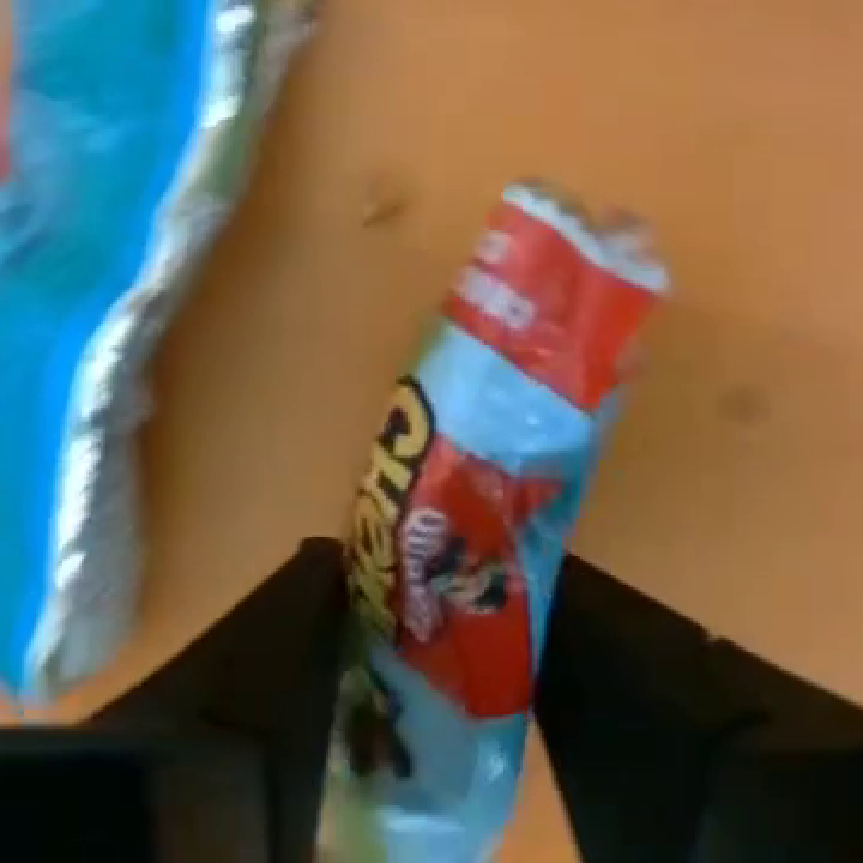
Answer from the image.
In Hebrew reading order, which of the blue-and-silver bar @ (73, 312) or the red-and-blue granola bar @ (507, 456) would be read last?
the blue-and-silver bar
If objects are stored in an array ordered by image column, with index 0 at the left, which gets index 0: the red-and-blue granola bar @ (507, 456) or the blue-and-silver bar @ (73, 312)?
the blue-and-silver bar
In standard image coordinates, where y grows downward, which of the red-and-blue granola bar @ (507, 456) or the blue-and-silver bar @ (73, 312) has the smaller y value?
the blue-and-silver bar
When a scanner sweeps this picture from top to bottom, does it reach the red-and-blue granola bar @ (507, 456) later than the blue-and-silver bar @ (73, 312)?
yes
